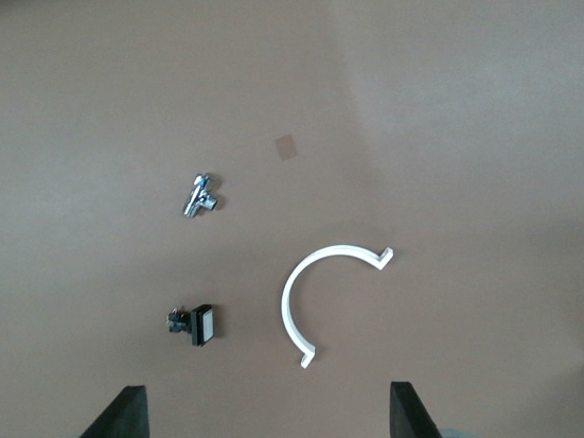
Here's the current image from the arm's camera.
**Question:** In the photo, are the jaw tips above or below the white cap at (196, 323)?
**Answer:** Below.

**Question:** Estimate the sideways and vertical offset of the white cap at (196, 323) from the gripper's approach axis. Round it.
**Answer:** Left 13 cm; down 9 cm.

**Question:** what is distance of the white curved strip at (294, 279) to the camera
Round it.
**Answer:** Roughly 55 cm.

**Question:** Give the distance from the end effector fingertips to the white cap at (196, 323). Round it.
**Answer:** Roughly 41 cm.

